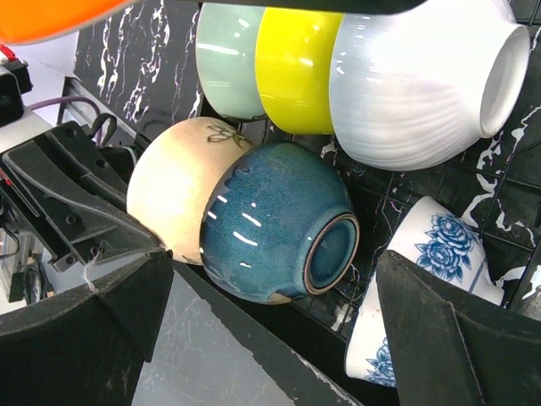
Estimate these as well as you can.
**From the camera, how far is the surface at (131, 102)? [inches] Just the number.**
23.0

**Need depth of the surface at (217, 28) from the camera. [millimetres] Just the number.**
260

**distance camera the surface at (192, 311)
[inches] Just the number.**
19.5

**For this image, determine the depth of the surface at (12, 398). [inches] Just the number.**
2.6

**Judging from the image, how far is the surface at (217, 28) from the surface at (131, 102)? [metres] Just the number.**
0.366

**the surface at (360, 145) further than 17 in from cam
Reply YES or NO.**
NO.

